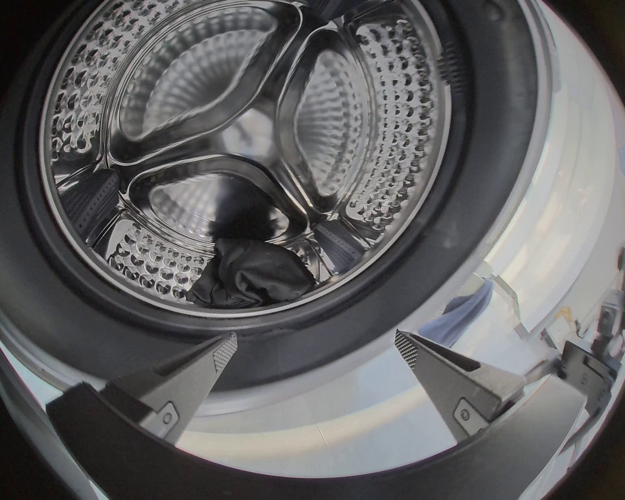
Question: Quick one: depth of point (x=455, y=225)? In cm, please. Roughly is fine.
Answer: 12 centimeters

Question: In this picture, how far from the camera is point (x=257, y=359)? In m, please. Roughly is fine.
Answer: 0.13 meters

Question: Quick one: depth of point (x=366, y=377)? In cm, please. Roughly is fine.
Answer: 41 centimeters

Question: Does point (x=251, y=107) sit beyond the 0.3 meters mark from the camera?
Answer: No

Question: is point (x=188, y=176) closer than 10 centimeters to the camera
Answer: No

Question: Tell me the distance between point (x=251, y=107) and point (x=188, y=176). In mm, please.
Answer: 149 millimeters

